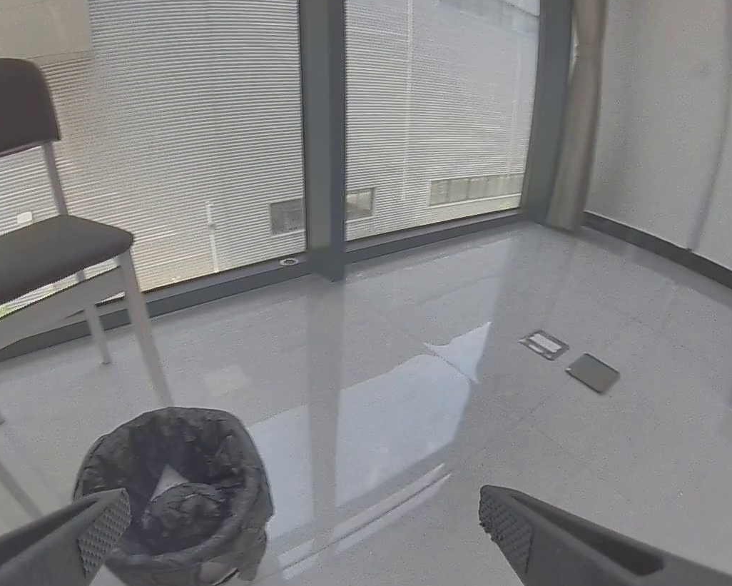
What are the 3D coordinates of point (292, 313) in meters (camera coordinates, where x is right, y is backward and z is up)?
(-0.227, -1.116, -0.063)

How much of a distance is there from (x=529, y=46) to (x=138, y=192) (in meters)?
2.050

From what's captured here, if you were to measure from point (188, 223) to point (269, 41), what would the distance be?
653 millimetres

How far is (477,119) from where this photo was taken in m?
1.711

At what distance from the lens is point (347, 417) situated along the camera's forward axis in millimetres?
768

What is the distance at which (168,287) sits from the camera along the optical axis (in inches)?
44.03

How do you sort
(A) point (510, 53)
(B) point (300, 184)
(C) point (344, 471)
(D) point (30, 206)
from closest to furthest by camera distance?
1. (C) point (344, 471)
2. (D) point (30, 206)
3. (B) point (300, 184)
4. (A) point (510, 53)

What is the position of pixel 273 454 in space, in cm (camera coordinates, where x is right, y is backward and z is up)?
(-17.3, -66.3, -31.5)

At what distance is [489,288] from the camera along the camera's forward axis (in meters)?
1.341

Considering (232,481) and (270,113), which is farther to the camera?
(270,113)

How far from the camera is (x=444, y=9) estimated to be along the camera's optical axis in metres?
1.344

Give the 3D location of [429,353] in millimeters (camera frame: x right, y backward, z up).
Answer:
(170, -982, -159)

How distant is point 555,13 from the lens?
1.650 metres

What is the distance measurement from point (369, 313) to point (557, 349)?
0.568m

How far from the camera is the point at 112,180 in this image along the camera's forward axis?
0.903 meters

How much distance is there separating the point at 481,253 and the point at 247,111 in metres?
1.109

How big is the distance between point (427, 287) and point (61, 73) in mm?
1323

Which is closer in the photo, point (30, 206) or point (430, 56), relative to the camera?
point (30, 206)

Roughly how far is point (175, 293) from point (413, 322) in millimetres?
756

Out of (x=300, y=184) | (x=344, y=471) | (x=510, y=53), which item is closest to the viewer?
(x=344, y=471)

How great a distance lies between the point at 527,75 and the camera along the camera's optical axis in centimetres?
181.9

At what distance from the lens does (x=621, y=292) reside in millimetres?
1381

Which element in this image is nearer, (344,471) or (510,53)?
(344,471)
